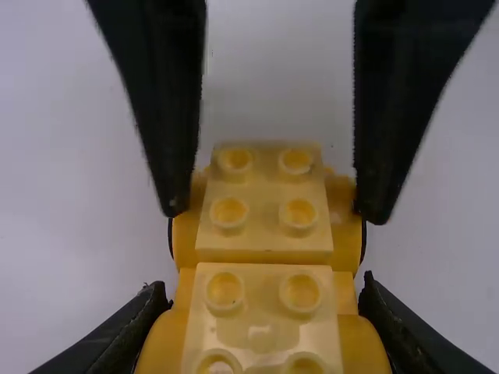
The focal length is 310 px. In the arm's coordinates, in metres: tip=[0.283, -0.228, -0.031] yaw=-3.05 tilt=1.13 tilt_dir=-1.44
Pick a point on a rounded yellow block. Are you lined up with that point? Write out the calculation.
Rounded yellow block: at (261, 337)
Spot straight below the gripper: (257, 300)
Gap right in the image ≈ 0.004 m
Gap up in the image ≈ -0.017 m
Image right, in the arm's axes = (cos(yaw), sin(yaw)) = (cos(-3.05), sin(-3.05)) = (-0.996, -0.091)
Image up, in the arm's axes = (-sin(yaw), cos(yaw)) = (0.091, -0.996)
Move = gap right × image right + gap up × image up = 0.004 × (-0.996, -0.091) + (-0.017) × (0.091, -0.996) = (-0.006, 0.017) m
Target = tip + move = (0.283, -0.228) + (-0.006, 0.017) = (0.277, -0.211) m
Distance to move = √((-0.006)² + 0.017²) = 0.018 m
Lined up (within 0.02 m)? 0.018 < 0.02, so yes
